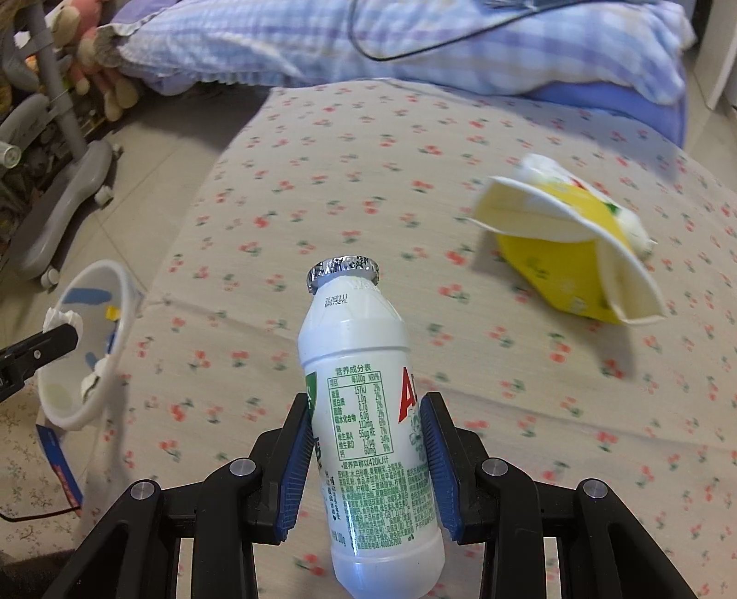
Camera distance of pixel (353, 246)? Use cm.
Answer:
Pixel (353, 246) sits about 21.8 centimeters away.
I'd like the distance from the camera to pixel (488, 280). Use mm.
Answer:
Pixel (488, 280) sits about 195 millimeters away.
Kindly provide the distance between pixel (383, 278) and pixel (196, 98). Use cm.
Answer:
~152.1 centimeters
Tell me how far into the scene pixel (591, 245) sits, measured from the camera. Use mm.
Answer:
145 millimeters or so.
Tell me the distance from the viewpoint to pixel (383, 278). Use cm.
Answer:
Looks like 20.5 centimeters.
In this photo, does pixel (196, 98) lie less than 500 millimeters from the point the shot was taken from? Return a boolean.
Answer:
false
